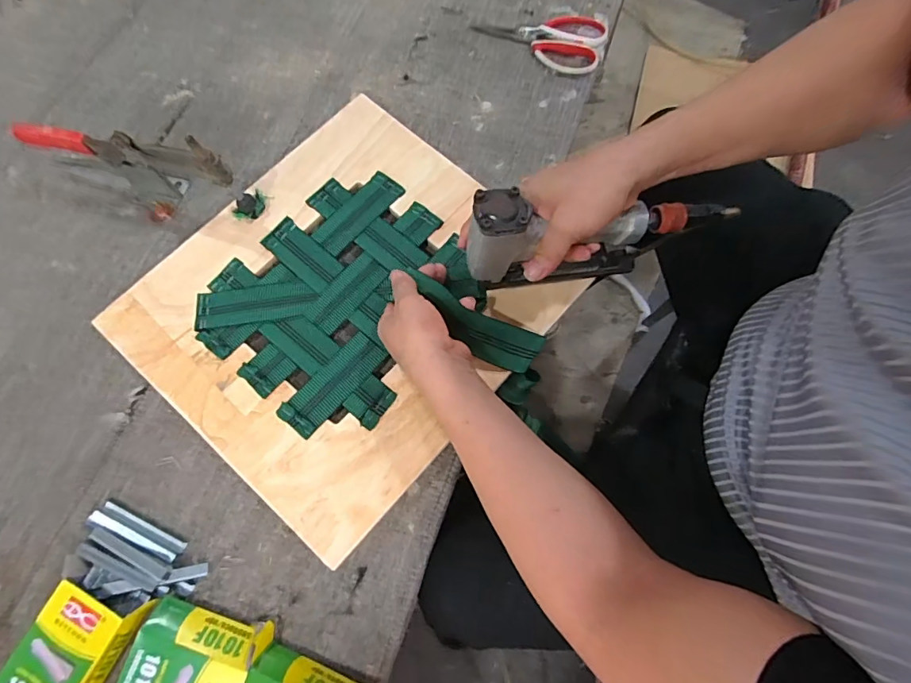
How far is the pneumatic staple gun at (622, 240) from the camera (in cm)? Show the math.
Edges: (471, 213), (739, 213)
True size ≈ 27.5 cm
Size in pixels = 739 - 471 = 268 px
Focal length ≈ 460 px
Distance = focal length · true size / size in pixels = 460 · 27.5 / 268 = 47.2 cm
